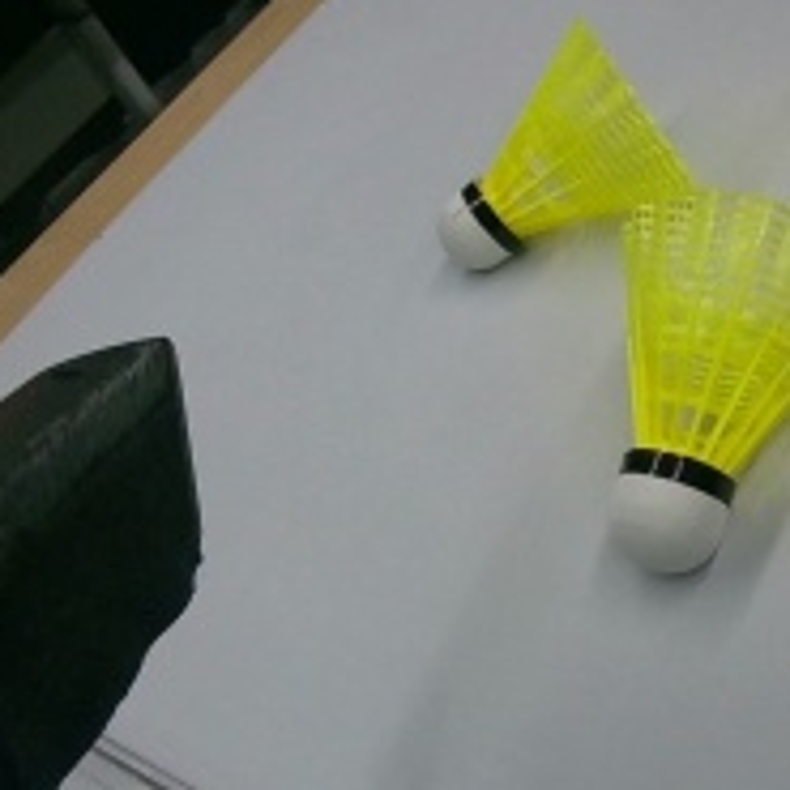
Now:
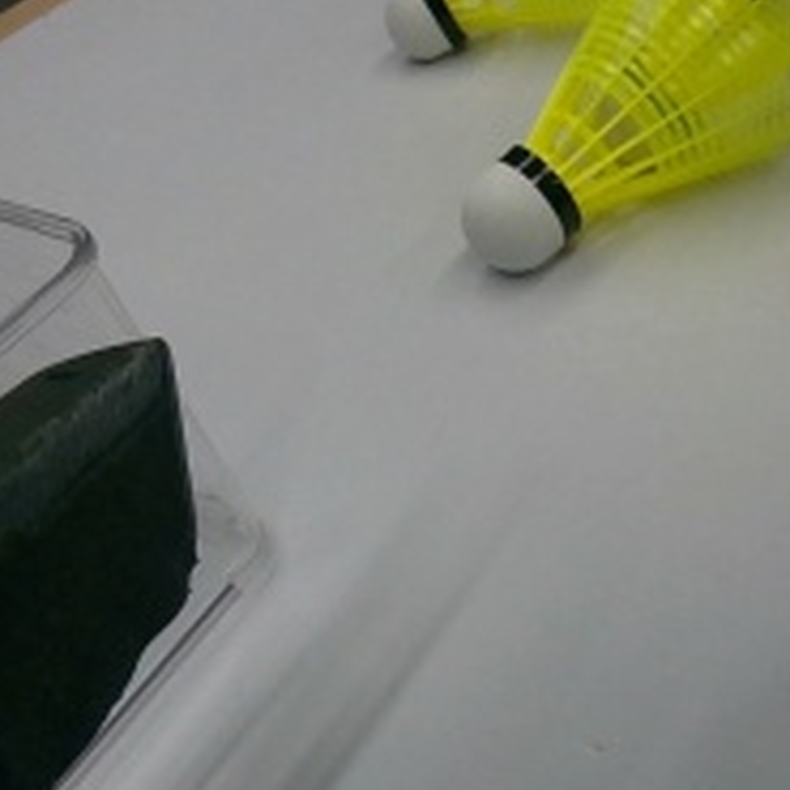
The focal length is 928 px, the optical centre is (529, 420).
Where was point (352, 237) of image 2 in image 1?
[447, 517]
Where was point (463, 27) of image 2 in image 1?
[520, 236]
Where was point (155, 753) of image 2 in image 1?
out of view
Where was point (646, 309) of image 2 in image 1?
[783, 606]
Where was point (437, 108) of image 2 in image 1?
[508, 333]
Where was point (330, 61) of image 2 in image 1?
[387, 277]
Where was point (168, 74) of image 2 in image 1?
[227, 307]
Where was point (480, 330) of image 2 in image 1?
[605, 645]
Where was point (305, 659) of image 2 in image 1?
out of view
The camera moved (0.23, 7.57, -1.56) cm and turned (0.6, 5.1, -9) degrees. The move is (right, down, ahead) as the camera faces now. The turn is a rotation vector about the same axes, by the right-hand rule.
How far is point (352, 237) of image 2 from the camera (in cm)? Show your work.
Same point in image 1: (447, 517)
Lens distortion: small
With the camera's turn undone = (447, 517) rotated by (-0.6, -5.1, 9) degrees = (348, 507)
Parallax in y = 507 − 237 = 270 px
Pixels from centre = 507 − 420 = 87 px
Depth = (focal length × move down − pixels from centre × move ahead) ÷ parallax = (928 × 7.57 − 87 × (-1.56)) ÷ 270 = (7024.96 − (-135.72)) ÷ 270 = 7160.68 ÷ 270 = 26.5 cm
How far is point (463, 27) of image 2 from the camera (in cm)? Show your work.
Same point in image 1: (520, 236)
Lens distortion: small
With the camera's turn undone = (520, 236) rotated by (-0.6, -5.1, 9) degrees = (466, 240)
Parallax in y = 240 − 27 = 213 px
Pixels from centre = 240 − 420 = -180 px
Depth = (focal length × move down − pixels from centre × move ahead) ÷ parallax = (928 × 7.57 − (-180) × (-1.56)) ÷ 213 = (7024.96 − 280.8) ÷ 213 = 6744.16 ÷ 213 = 31.7 cm
